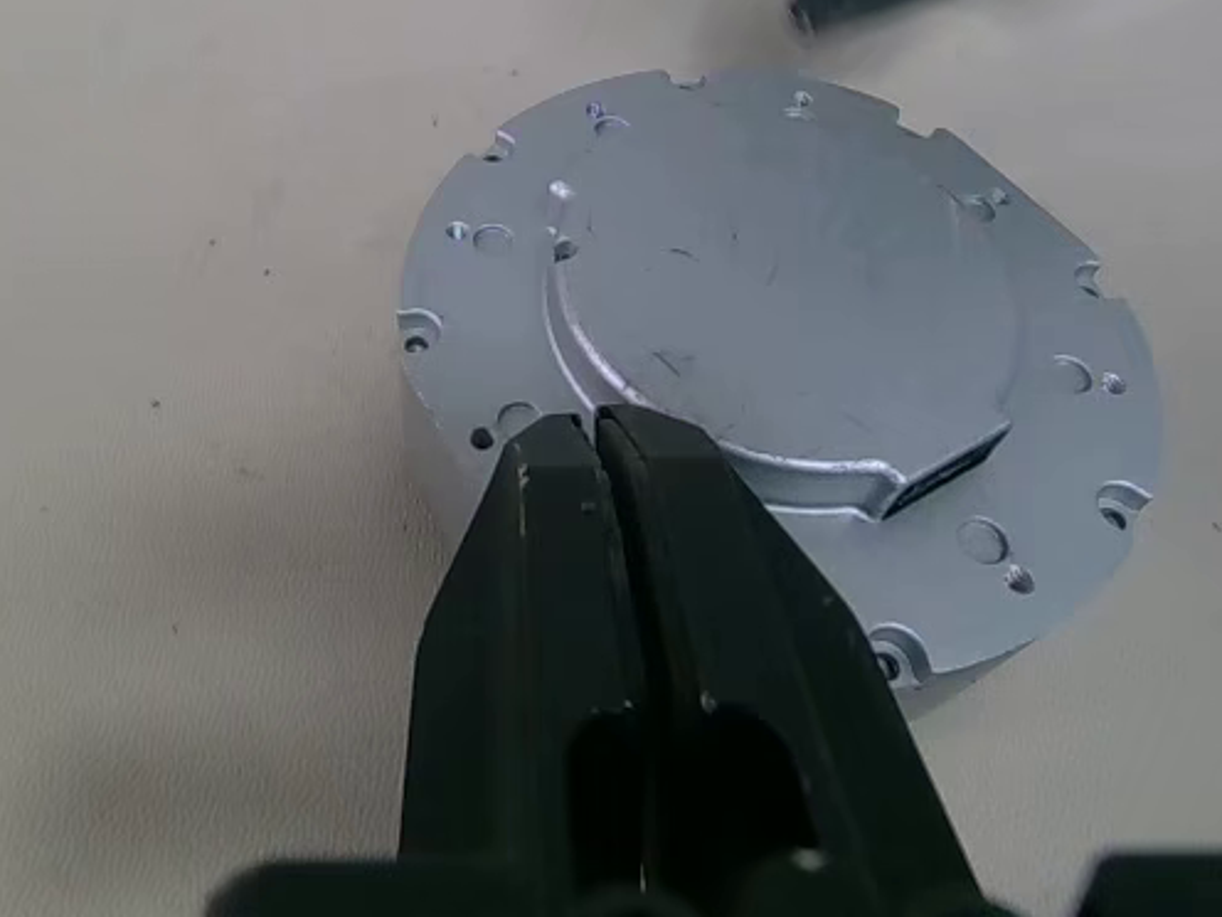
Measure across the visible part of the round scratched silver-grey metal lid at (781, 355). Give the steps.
Actual size: about 9.3 cm
Opposite edges: (415, 235), (1155, 479)
Size in pixels = sqrt((1155 - 415)^2 + (479 - 235)^2) = 779 px
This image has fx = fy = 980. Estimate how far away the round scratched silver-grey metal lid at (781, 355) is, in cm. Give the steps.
Distance = focal length * actual size / size in pixels = 980 * 9.3 / 779 = 11.7 cm
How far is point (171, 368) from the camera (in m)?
0.153
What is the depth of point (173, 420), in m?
0.148
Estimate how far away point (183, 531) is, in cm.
13.8
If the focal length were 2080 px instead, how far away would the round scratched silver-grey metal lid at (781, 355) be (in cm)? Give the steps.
Distance = focal length * actual size / size in pixels = 2080 * 9.3 / 779 = 24.8 cm
